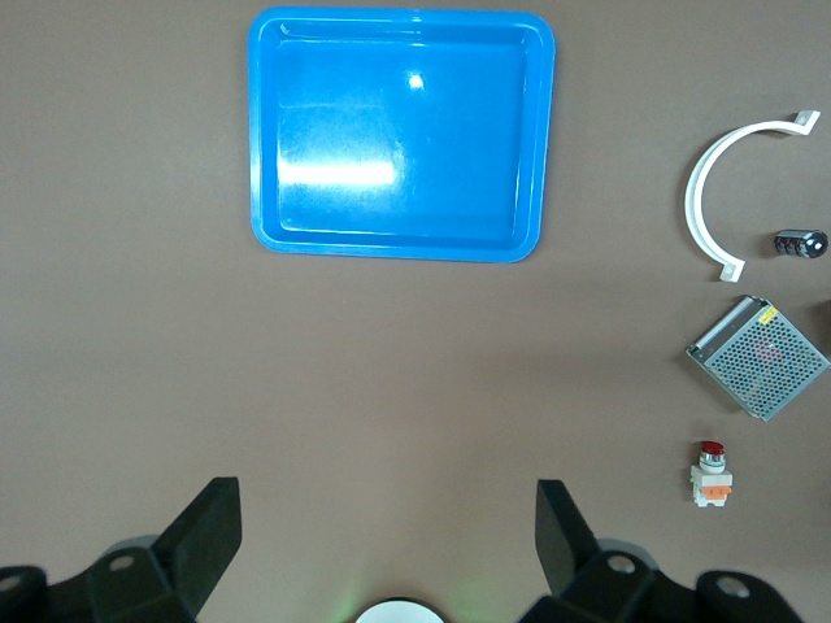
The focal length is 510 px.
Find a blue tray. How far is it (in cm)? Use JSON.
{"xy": [399, 122], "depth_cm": 58.1}
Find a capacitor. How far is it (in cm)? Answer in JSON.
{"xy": [803, 243], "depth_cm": 54.4}
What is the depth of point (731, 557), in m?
0.675
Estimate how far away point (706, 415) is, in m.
0.637
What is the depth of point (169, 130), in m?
0.593
